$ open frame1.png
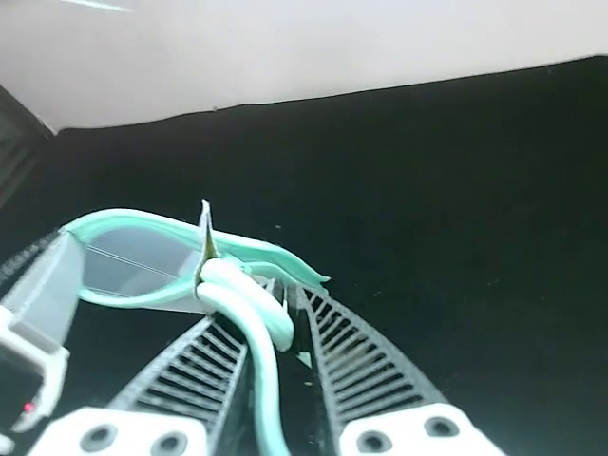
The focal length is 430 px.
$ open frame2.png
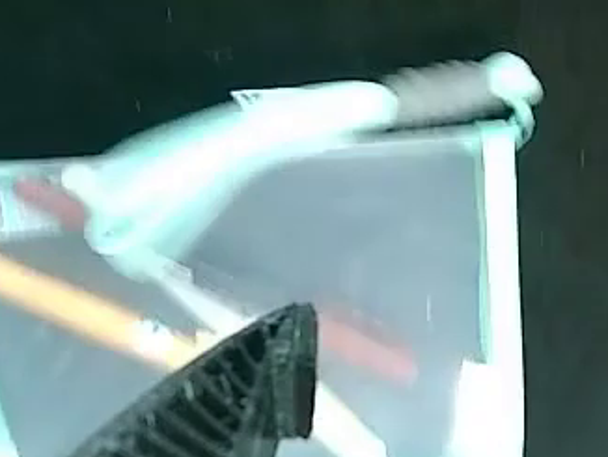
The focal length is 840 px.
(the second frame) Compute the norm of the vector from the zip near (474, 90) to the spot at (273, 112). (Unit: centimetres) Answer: About 7cm.
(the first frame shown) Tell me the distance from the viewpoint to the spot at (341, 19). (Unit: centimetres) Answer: About 44cm.
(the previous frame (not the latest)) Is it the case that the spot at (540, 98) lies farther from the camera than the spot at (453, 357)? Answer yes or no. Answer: Yes.
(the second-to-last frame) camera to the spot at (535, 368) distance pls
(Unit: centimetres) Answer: About 31cm.
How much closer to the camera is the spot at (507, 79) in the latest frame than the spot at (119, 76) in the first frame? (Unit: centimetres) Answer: 30cm.
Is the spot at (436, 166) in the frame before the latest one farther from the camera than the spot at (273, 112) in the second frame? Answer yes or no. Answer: Yes.
